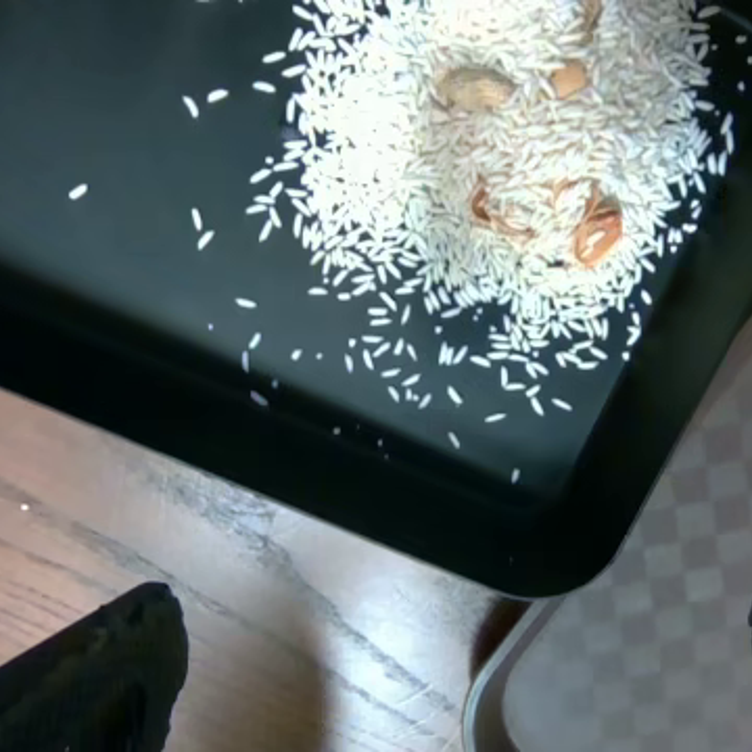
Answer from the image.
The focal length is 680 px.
How far are the pincers' tips from the black tray at (x=21, y=314)? Roughly is fine. Answer: About 0.18 m.
